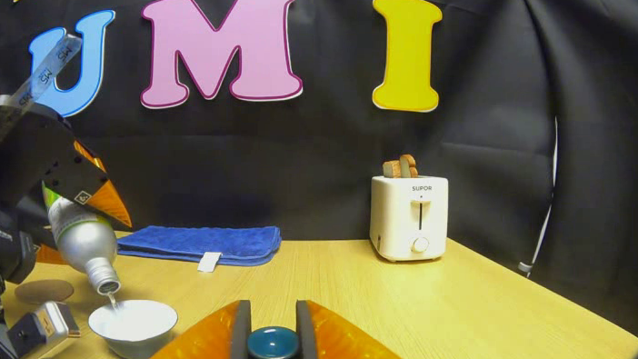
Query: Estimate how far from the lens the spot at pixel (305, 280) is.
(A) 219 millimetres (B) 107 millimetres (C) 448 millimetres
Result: C
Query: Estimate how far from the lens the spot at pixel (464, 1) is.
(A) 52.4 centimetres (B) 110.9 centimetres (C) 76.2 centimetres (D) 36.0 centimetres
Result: A
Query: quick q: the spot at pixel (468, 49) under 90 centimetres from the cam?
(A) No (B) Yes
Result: B
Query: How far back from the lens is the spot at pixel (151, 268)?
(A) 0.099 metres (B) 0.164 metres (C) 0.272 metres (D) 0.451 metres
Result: D
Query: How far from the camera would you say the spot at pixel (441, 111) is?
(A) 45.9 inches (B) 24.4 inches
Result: B
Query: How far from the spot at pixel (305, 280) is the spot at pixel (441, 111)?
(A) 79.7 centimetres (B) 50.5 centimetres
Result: B
